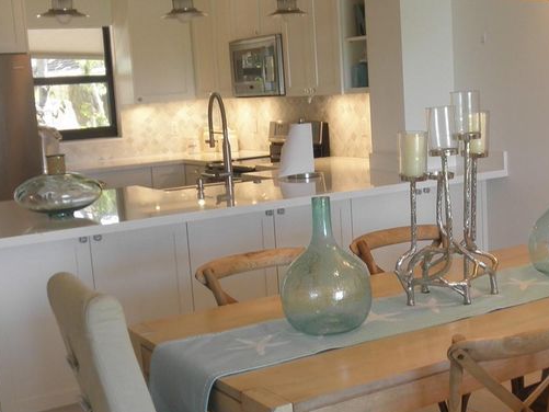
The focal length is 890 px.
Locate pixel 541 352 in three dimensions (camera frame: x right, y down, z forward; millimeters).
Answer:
(714, 391, 2308)

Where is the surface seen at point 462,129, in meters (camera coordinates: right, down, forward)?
(0.58, -0.23, 2.69)

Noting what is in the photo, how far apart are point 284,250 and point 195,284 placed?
1150 mm

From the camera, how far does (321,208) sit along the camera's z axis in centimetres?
241

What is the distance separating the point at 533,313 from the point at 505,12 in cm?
273

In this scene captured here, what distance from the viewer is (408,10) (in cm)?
509

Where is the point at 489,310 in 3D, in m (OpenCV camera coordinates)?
(0.63, 0.31, 2.54)

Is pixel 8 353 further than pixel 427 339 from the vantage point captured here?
Yes

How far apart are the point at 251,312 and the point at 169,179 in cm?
487

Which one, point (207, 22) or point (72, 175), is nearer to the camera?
point (72, 175)

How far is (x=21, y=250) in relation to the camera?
3822 mm

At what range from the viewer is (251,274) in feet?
14.3

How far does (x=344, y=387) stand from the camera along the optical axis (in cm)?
203

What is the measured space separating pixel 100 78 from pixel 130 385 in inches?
239

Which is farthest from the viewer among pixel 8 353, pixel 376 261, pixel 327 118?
pixel 327 118

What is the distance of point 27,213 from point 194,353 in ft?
7.65

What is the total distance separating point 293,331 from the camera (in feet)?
8.16

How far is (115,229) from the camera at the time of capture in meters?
3.93

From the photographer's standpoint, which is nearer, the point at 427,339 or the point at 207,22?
the point at 427,339

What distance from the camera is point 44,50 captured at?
754 centimetres

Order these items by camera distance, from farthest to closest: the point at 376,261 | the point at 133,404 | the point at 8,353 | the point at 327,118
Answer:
the point at 327,118 → the point at 376,261 → the point at 8,353 → the point at 133,404

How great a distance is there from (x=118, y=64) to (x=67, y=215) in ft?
12.0

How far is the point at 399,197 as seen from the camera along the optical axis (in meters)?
4.66
